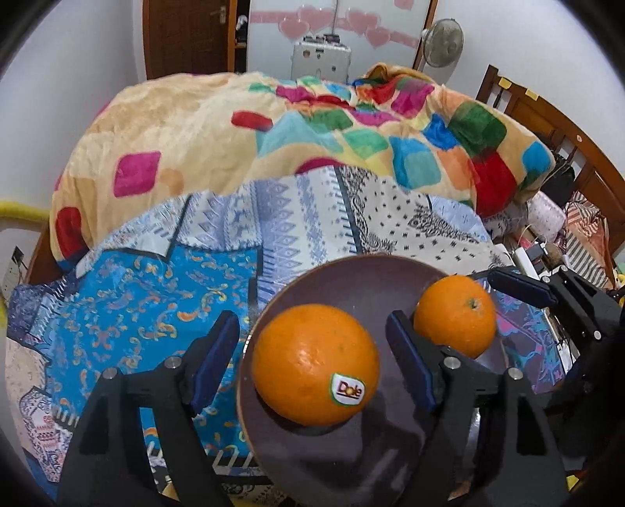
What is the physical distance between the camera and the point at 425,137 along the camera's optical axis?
49.5cm

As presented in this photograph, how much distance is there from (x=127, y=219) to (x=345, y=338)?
1.182 feet

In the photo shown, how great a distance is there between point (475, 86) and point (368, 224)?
166.3cm

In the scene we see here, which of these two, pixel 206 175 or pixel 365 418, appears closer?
pixel 365 418

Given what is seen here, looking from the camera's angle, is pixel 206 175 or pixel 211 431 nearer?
pixel 211 431

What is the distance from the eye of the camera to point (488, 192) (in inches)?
16.88

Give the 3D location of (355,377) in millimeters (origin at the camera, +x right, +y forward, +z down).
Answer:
(19, 94, 55)

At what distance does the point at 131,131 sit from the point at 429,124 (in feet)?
2.412

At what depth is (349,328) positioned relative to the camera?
0.111 metres

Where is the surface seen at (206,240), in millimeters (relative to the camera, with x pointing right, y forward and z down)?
(-140, 293, -15)

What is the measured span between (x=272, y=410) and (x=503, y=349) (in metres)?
0.180

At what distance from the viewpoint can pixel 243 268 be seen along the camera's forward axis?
0.879 ft

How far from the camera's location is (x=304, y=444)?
0.355 feet

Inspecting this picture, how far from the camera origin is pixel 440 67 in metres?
1.134

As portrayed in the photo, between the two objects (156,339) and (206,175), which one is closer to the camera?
(156,339)

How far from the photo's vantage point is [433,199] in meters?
0.394

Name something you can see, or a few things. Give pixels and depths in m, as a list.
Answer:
- patterned blue-and-white sheet [313,218]: 0.294 m
- purple plate [352,269]: 0.182 m

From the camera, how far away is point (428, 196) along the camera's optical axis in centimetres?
39.3
